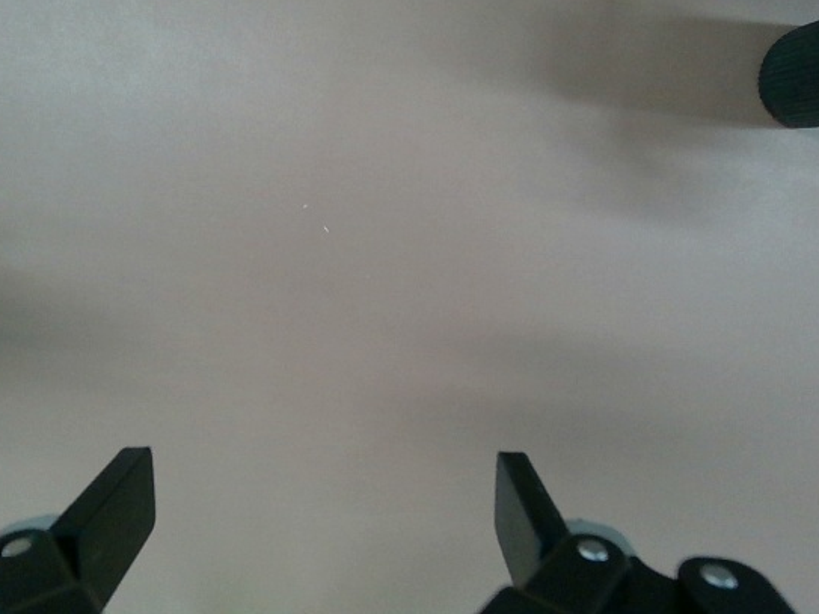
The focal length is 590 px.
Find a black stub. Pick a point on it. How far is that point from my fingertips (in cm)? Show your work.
Where the fingertips would meet: at (330, 466), depth ~ 16.4 cm
Black stub: at (803, 85), depth ~ 49.4 cm
Forward = object depth - fingertip depth = 49.4 - 16.4 = 33.0 cm
Right of the fingertips ~ 38.2 cm
Down from the fingertips ~ -20.4 cm
Distance = sqrt(forward**2 + right**2 + down**2) = sqrt(33.0**2 + 38.2**2 + (-20.4)**2) = 54.4 cm
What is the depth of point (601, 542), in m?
0.11
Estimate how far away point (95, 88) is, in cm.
54.9
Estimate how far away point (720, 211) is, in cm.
57.7
